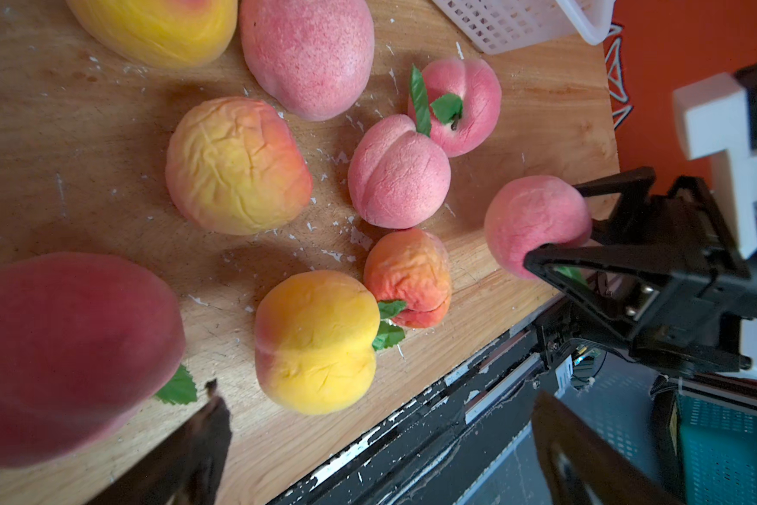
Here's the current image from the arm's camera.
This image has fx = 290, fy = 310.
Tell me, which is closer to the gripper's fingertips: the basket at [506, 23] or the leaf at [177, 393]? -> The leaf.
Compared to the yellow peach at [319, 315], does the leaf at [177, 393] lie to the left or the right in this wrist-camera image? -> Left.
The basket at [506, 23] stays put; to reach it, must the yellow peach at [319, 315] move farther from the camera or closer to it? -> Farther.
